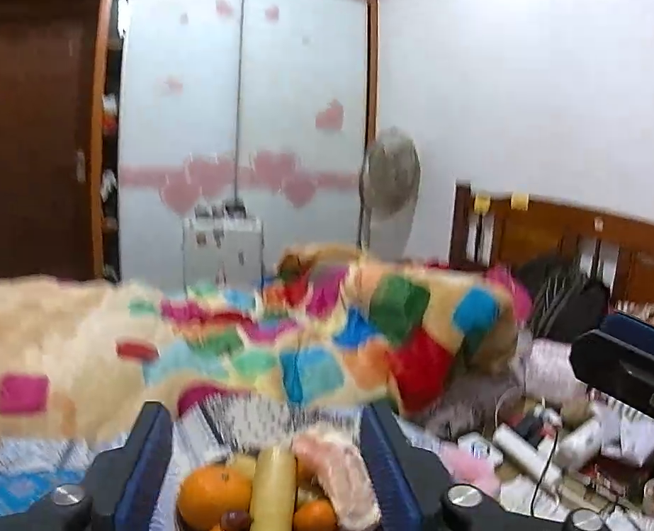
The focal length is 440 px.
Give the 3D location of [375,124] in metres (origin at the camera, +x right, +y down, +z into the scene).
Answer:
(0.300, -0.839, 2.497)

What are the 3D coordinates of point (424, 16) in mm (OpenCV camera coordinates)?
(551, -1311, 1995)

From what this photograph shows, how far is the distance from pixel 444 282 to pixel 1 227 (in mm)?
2616

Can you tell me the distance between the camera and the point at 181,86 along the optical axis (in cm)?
201.4

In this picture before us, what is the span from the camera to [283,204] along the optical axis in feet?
7.75

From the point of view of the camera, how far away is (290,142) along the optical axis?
231.5cm

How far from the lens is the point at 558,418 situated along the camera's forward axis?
887 millimetres

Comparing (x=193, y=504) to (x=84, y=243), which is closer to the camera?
(x=193, y=504)

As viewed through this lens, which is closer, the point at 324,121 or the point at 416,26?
the point at 416,26

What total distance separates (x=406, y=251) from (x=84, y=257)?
1.93 metres

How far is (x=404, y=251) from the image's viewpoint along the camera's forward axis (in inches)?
91.58

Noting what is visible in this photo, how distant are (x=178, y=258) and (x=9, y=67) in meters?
1.72

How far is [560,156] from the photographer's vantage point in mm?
1410

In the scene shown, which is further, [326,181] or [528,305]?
[326,181]

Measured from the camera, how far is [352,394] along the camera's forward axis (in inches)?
29.21

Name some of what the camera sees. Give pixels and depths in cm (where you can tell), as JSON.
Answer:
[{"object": "wooden headboard", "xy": [621, 255], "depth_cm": 120.4}, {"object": "long yellow-green fruit", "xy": [272, 510], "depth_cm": 30.1}, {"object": "colourful quilt", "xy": [195, 355]}, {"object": "fan", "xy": [390, 178], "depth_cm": 201.4}]

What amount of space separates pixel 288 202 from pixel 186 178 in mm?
569

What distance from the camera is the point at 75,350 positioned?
2.244 ft
